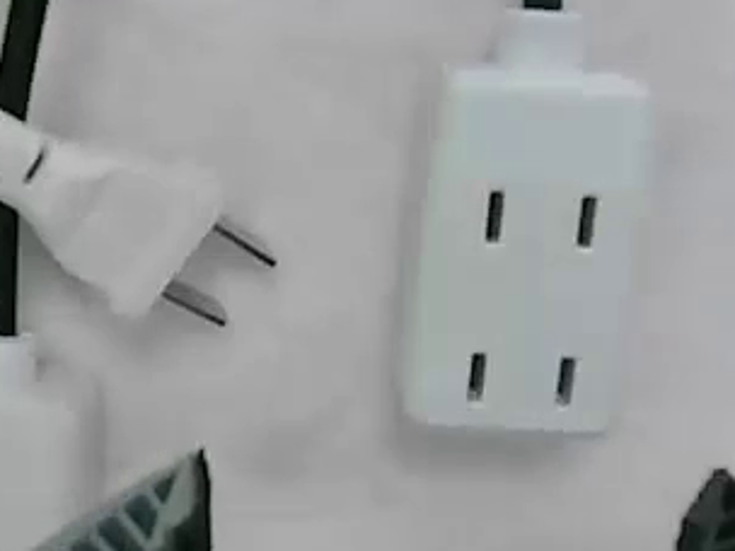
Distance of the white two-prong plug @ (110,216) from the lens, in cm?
About 14.6 cm
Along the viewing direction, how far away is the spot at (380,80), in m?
About 0.159 m
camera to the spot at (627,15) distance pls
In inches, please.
About 6.2 in
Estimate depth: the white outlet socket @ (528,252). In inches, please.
About 6.1 in
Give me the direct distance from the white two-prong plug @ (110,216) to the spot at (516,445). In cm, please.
About 7.5 cm
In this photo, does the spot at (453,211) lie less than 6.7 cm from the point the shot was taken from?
Nope
